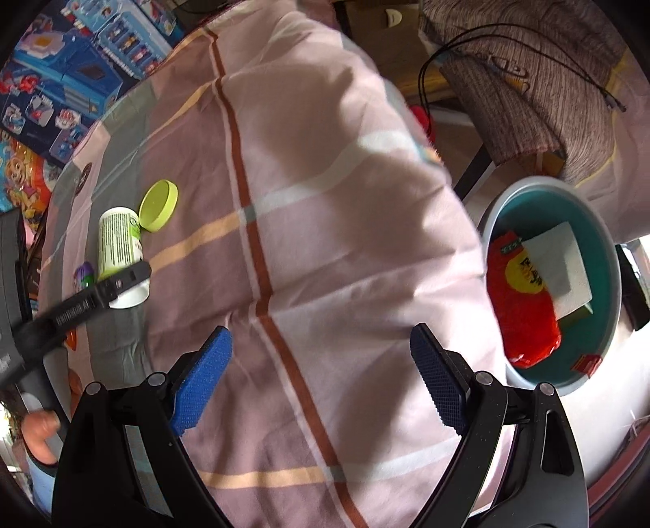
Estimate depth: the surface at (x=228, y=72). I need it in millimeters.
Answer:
237 mm.
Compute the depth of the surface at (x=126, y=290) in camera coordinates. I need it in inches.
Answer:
6.0 in.
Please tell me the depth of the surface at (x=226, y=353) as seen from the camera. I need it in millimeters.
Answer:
108 mm.
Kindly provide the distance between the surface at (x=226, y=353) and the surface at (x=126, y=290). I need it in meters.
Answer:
0.121 m.
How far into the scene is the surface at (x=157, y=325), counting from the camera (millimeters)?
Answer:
184 mm.
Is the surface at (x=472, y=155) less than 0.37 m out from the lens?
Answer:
No.
